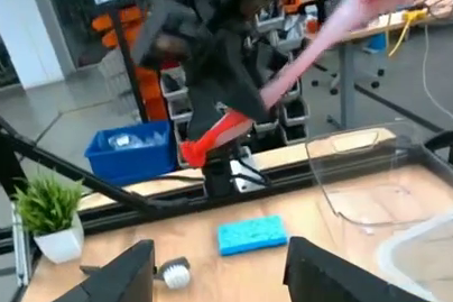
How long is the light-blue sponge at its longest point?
around 10.4 centimetres
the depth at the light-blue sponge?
around 57.5 centimetres
